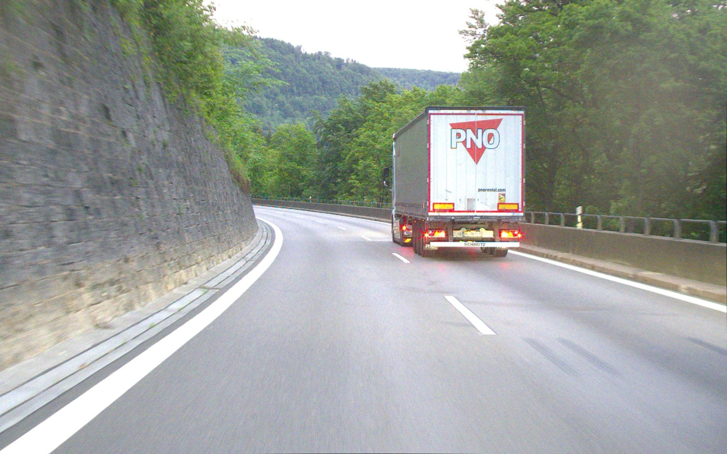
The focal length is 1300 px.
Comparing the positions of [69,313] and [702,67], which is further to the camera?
[702,67]

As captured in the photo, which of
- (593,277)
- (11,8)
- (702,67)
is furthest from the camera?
(702,67)

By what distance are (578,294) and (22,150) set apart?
11.2 metres

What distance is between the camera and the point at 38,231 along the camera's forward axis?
42.4ft

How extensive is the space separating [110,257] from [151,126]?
6.75 m

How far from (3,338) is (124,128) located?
29.9ft

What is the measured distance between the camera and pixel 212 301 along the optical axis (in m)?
19.8

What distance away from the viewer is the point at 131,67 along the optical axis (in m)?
21.9

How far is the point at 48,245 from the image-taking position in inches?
519

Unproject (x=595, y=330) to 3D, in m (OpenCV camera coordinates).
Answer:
(2.82, 1.29, 15.61)

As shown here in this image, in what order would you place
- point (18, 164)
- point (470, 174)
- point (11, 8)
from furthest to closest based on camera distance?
point (470, 174) > point (11, 8) > point (18, 164)

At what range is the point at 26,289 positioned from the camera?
39.6ft

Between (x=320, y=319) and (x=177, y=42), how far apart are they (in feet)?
40.9

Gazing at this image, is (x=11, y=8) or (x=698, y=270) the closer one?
(x=11, y=8)

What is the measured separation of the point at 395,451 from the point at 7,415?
294cm

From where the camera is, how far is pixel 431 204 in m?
35.7

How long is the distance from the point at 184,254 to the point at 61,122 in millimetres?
7755

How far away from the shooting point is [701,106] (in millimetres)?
47812

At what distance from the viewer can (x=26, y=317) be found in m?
11.8

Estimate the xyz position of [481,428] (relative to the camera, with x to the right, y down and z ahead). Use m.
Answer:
(0.83, 1.40, 8.88)

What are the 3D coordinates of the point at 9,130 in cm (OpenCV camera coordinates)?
(-347, -90, 1279)

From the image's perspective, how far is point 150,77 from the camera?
928 inches

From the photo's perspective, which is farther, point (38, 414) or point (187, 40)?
point (187, 40)
